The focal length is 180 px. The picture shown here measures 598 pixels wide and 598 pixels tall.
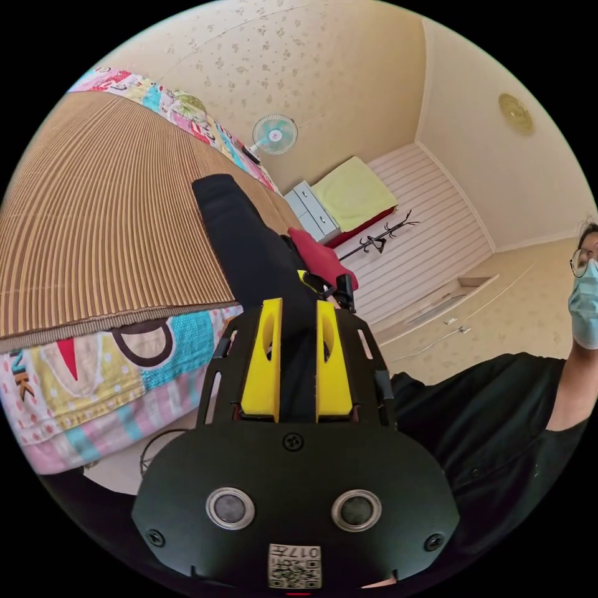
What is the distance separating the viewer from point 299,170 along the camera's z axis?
242.5 cm

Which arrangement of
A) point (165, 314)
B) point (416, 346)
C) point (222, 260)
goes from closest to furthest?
1. point (165, 314)
2. point (222, 260)
3. point (416, 346)

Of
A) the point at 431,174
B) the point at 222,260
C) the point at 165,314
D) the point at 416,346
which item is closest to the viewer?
the point at 165,314

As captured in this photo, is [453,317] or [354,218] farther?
[354,218]

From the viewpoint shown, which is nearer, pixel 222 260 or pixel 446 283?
pixel 222 260

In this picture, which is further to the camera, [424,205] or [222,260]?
[424,205]

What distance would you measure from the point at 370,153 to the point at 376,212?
1421 millimetres

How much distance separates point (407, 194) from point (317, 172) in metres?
1.775

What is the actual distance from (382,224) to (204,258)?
132.20 inches

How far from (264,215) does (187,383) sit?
88.0 cm

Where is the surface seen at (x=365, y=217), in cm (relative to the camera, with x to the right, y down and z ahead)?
(105.9, -147.4, 263.9)

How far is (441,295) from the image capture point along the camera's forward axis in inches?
107.61

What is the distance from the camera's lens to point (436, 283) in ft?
9.074

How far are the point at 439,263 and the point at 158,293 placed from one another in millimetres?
3846

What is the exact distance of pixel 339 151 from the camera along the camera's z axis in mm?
2293

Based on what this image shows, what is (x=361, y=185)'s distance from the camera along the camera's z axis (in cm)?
255.7

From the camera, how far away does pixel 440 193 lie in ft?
7.981

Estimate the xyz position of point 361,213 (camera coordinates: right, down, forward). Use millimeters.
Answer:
(1001, -1554, 2641)

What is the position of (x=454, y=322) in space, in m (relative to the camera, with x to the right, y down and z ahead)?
(1.647, 0.185, 1.473)

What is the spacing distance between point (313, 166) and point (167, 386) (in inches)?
133.42

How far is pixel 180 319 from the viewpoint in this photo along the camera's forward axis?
9.36 inches

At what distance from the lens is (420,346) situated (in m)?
1.528

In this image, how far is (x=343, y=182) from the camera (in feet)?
8.626
